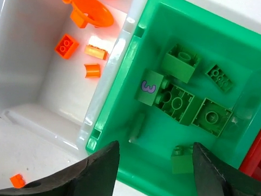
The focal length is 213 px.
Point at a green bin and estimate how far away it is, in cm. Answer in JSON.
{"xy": [256, 51], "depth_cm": 16.2}
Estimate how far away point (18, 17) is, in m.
0.19
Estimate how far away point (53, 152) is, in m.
0.28
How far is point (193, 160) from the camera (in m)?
0.14
